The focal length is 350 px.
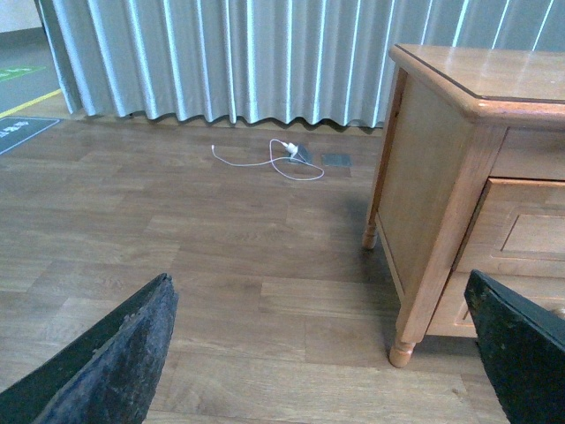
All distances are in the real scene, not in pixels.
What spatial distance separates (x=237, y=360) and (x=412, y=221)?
42.0cm

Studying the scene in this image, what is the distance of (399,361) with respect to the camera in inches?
26.06

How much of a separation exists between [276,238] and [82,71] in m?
1.339

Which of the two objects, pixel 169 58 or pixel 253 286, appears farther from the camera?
pixel 169 58

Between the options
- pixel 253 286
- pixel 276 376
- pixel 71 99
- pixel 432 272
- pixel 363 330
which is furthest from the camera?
pixel 71 99

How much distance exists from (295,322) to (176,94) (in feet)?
4.261

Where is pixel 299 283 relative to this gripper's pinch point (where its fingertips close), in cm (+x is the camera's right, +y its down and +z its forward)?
(3.2, 14.5, 76.3)

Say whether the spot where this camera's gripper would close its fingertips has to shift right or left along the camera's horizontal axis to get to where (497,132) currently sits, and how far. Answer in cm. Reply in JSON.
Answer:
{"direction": "right", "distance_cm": 23.1}

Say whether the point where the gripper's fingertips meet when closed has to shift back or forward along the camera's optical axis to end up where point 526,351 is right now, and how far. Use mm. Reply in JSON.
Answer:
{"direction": "back", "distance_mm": 26}

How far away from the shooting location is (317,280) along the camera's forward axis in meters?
0.878

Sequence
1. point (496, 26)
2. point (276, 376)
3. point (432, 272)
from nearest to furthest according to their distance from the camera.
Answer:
point (432, 272) → point (276, 376) → point (496, 26)

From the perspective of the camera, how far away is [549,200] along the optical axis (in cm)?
44.2

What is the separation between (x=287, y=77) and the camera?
1.590 m

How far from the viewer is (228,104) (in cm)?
168.4

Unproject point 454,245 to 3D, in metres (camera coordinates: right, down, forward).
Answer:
(0.239, 0.039, 0.488)

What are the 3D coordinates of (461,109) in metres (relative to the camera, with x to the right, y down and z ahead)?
(0.198, -0.120, 0.387)

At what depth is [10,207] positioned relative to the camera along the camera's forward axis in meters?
1.092

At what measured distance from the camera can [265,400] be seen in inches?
24.24

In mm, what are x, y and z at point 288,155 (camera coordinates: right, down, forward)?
(25, -258, 1482)

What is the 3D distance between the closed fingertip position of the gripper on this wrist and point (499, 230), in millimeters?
464

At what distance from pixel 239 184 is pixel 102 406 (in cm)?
121.2

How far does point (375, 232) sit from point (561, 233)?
19.52 inches

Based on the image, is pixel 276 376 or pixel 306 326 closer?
pixel 276 376

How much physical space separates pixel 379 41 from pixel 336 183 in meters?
0.694

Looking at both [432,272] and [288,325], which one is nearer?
[432,272]

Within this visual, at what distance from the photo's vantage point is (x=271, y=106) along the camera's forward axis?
1.703 m

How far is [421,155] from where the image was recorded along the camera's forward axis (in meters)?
0.567
